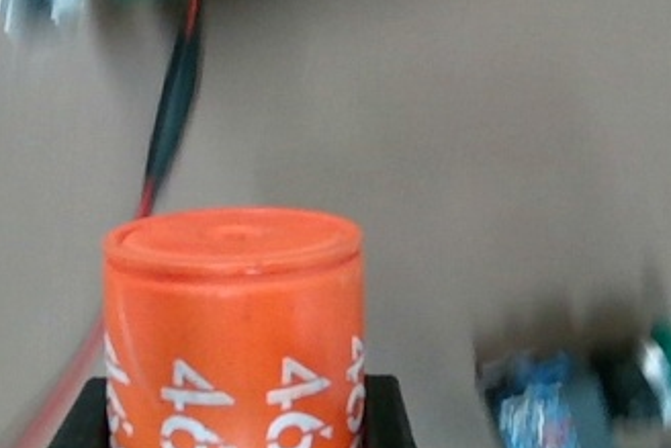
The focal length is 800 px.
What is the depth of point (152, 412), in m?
0.125
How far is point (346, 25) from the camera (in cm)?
28.5
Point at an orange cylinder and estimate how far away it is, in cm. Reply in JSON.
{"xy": [234, 305], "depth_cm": 12.0}
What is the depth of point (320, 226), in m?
0.146
